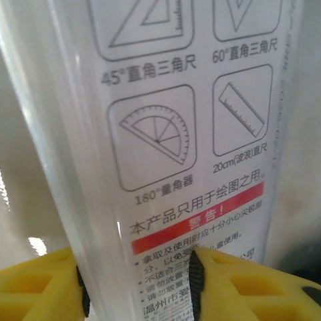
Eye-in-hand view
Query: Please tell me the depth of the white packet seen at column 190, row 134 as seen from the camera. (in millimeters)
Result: 88 mm
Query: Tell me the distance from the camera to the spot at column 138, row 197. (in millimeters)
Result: 85 mm
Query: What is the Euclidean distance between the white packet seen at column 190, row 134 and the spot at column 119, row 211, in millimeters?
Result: 34 mm
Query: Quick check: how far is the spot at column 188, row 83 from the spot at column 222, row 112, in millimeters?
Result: 17 mm
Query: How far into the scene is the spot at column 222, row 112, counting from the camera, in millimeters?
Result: 90 mm
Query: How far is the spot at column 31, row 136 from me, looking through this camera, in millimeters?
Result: 74 mm
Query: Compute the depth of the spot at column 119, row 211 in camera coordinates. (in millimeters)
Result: 83 mm
